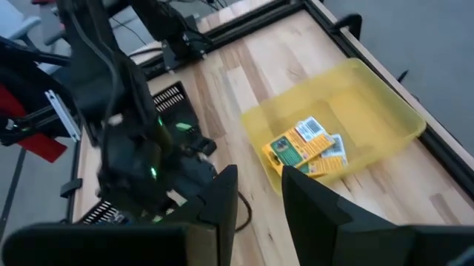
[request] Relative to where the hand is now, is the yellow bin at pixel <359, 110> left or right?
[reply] right
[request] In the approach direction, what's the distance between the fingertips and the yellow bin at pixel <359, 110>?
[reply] 35.8 centimeters
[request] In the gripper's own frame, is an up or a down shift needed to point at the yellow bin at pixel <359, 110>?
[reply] down
